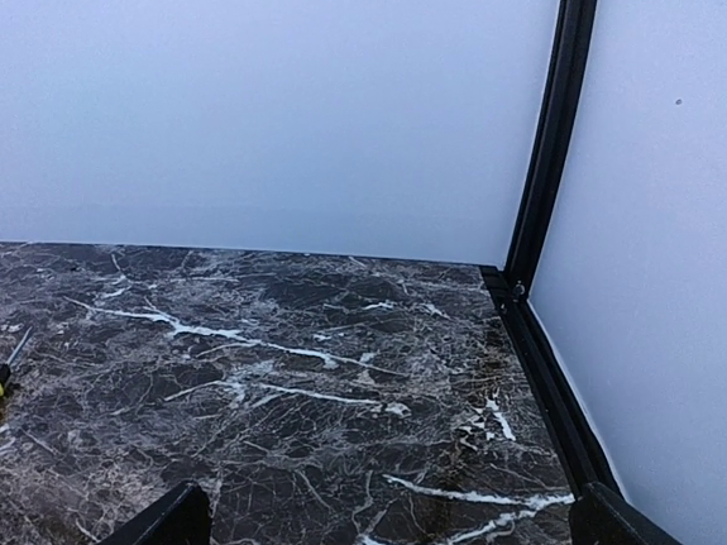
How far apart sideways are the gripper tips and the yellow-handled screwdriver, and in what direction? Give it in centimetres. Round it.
left by 31
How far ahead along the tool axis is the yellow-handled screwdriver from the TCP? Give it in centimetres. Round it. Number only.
15
